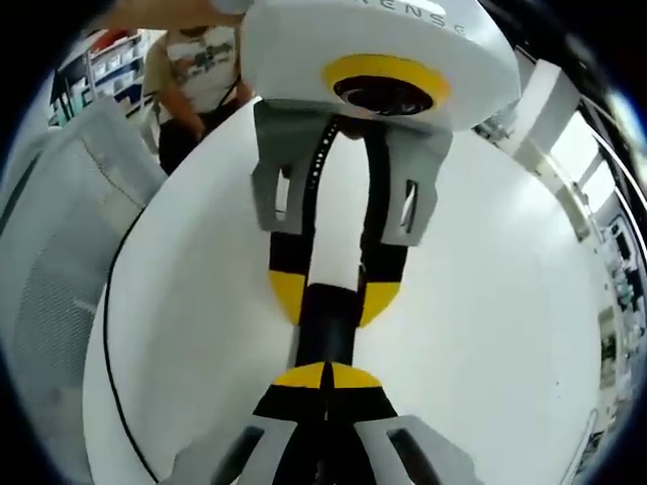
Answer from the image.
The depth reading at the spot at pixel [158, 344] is 5 inches.
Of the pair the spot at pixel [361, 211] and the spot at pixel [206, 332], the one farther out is the spot at pixel [361, 211].
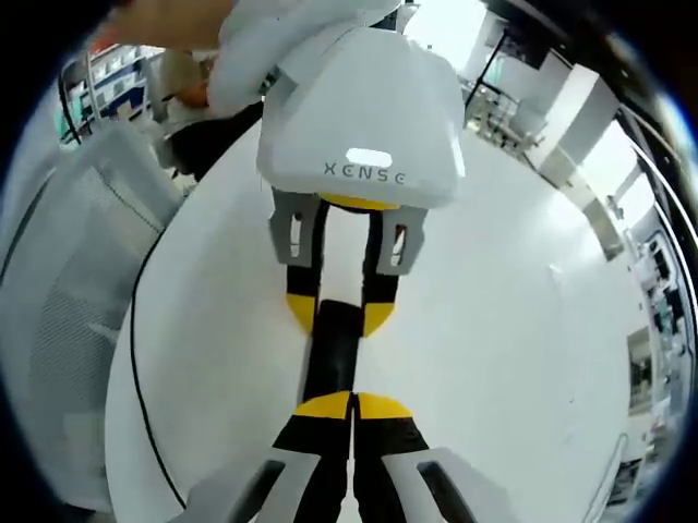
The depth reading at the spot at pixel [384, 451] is 2 inches.
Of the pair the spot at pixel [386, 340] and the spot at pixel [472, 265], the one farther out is the spot at pixel [472, 265].
